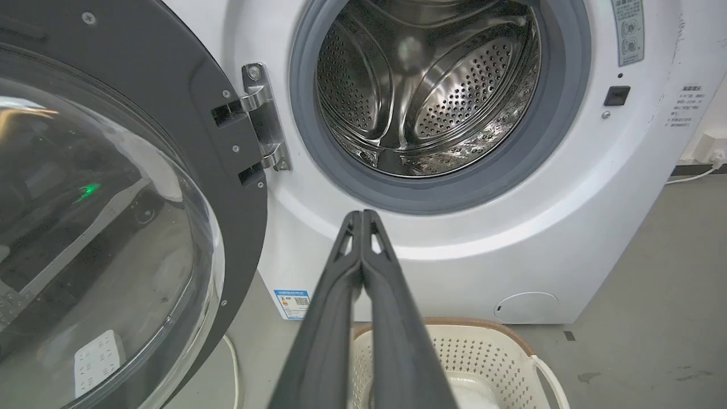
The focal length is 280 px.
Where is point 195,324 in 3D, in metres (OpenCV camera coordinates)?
(-0.148, 0.114, 0.247)

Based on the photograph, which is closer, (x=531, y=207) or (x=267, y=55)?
(x=267, y=55)

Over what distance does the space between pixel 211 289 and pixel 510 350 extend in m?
0.442

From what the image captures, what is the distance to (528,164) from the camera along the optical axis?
36.0 cm

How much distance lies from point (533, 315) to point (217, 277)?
1.854 feet

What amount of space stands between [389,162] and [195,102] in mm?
335

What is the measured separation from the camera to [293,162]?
39.6 centimetres

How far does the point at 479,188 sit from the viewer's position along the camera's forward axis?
39.3cm

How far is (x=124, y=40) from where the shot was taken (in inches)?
7.96

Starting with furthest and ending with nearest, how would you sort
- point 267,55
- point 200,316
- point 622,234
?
point 622,234 → point 267,55 → point 200,316

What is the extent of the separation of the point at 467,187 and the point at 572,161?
0.438 ft

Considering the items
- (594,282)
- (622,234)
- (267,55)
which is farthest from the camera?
(594,282)

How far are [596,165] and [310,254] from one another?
17.12 inches

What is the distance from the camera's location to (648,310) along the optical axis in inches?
22.27

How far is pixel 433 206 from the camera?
419 mm

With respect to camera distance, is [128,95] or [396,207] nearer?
[128,95]

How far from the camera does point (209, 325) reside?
0.814 feet

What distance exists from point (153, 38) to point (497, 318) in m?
0.661

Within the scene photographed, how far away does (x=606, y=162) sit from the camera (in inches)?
13.44

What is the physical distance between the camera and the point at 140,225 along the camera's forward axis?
260mm

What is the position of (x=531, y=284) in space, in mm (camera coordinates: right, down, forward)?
(296, 149, 473)

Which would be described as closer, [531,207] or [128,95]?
[128,95]

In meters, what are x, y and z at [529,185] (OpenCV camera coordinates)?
(0.233, -0.017, 0.379)
